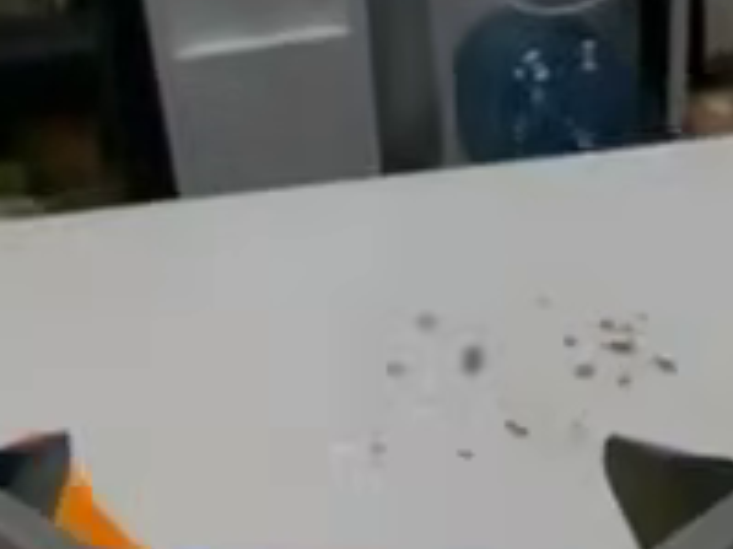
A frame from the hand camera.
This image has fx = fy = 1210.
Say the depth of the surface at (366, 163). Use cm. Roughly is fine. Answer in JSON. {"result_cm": 172}
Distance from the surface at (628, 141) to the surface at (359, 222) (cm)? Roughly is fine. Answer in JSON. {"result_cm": 120}
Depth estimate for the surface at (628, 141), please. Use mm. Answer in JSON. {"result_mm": 1677}
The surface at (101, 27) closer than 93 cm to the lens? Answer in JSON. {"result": false}
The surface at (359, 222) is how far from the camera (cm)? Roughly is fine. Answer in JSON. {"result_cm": 55}
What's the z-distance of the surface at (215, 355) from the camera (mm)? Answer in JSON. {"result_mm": 476}
